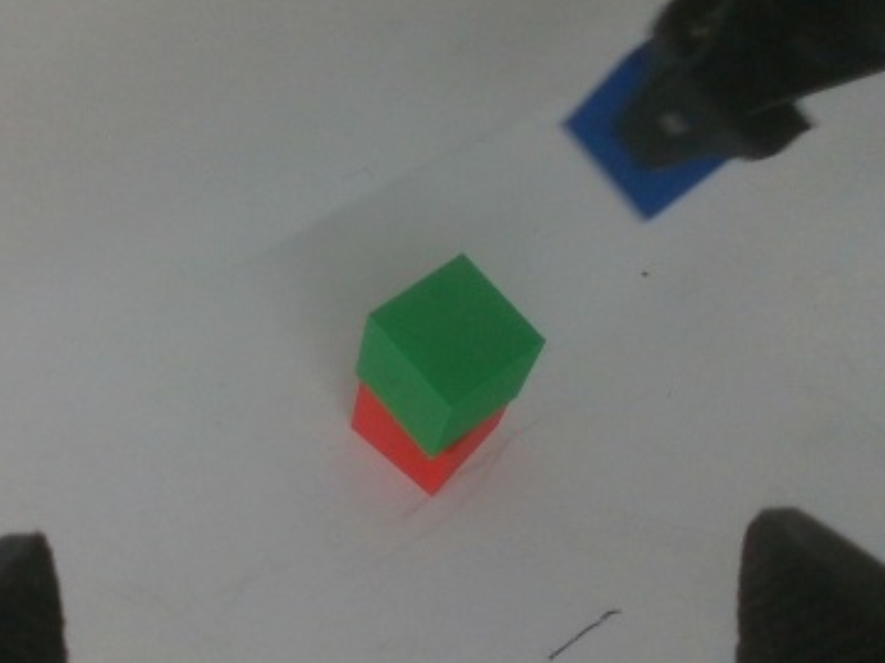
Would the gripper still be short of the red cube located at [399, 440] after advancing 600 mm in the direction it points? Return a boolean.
false
